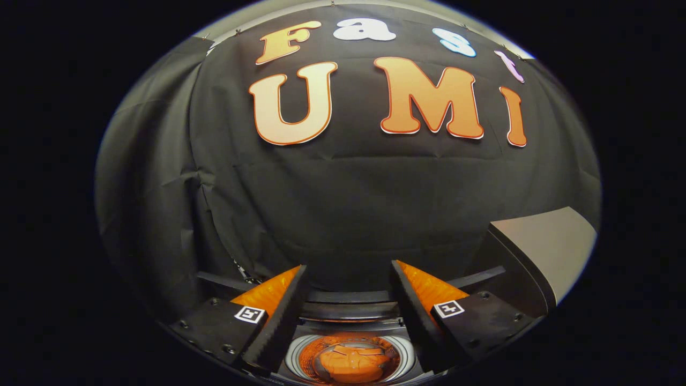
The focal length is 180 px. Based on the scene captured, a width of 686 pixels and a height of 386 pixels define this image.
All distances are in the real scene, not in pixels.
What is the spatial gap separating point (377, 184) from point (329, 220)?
222mm

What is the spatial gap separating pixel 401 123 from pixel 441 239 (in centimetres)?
52.0

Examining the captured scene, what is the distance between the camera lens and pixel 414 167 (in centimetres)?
52.3

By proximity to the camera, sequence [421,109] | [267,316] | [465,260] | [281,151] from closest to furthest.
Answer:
[267,316] < [421,109] < [281,151] < [465,260]

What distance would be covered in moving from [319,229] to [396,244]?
0.30m

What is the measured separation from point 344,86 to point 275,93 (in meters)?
0.24

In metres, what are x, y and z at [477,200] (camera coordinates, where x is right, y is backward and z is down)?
(0.498, -0.542, 0.003)

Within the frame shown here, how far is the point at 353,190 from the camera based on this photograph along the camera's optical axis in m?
0.57

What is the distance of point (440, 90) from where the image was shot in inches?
16.01

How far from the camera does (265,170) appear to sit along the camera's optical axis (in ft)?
1.93

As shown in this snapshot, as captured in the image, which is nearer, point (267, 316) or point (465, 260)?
point (267, 316)

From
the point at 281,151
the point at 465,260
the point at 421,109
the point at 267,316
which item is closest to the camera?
the point at 267,316

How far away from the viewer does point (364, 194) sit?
574mm

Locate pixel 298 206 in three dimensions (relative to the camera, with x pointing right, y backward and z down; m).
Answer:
(-0.180, -0.622, 0.028)

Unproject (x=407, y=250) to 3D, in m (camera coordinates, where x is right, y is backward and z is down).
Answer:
(0.237, -0.646, 0.231)

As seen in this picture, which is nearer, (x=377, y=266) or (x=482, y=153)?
(x=482, y=153)

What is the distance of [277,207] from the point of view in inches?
25.14

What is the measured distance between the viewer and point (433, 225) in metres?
0.59

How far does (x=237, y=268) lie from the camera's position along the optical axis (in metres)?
0.67

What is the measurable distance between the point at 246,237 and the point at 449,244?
888 millimetres

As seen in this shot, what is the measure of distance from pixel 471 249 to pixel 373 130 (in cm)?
71.4

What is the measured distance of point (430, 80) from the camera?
396mm

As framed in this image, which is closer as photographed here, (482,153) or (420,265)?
(482,153)
